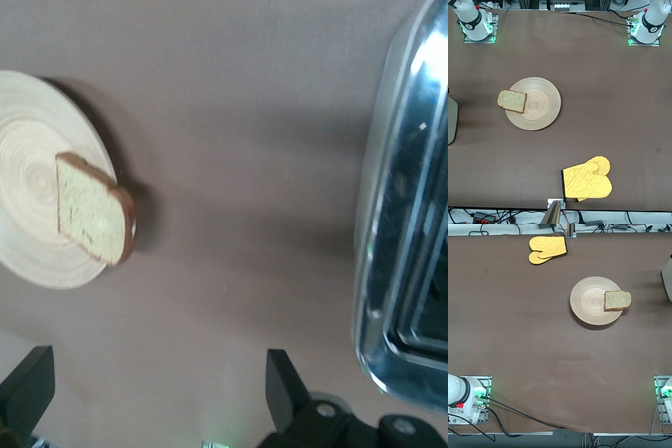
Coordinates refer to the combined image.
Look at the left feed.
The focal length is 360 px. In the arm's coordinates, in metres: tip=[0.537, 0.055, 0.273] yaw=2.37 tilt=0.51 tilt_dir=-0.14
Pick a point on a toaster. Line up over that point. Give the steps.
Toaster: pixel (428, 234)
Where the gripper would land: (276, 188)
Offset right in the image ≈ 0.107 m
Offset up in the image ≈ 0.042 m, ignoring height (the point only appears below the landing spot because of the viewpoint)
Image right, in the arm's axes = (cos(yaw), sin(yaw)) = (cos(2.37), sin(2.37)) = (-0.717, 0.697)
Image up, in the arm's axes = (-sin(yaw), cos(yaw)) = (-0.697, -0.717)
Move = offset right × image right + offset up × image up = 0.107 × (-0.717, 0.697) + 0.042 × (-0.697, -0.717) = (-0.106, 0.044) m
Target = tip + move = (0.537, 0.055) + (-0.106, 0.044) = (0.431, 0.099) m
Distance to move = √((-0.106)² + 0.044²) = 0.115 m
Lined up already (within 0.02 m)? 0.115 ≥ 0.02, so no
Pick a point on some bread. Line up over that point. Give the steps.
Bread: pixel (94, 212)
Where the gripper would land: (276, 188)
Offset right in the image ≈ -0.204 m
Offset up in the image ≈ -0.037 m
Image right, in the arm's axes = (cos(yaw), sin(yaw)) = (cos(2.37), sin(2.37)) = (-0.717, 0.697)
Image up, in the arm's axes = (-sin(yaw), cos(yaw)) = (-0.697, -0.717)
Move = offset right × image right + offset up × image up = -0.204 × (-0.717, 0.697) + (-0.037) × (-0.697, -0.717) = (0.172, -0.116) m
Target = tip + move = (0.537, 0.055) + (0.172, -0.116) = (0.709, -0.061) m
Distance to move = √(0.172² + (-0.116)²) = 0.207 m
Lined up already (within 0.02 m)? 0.207 ≥ 0.02, so no
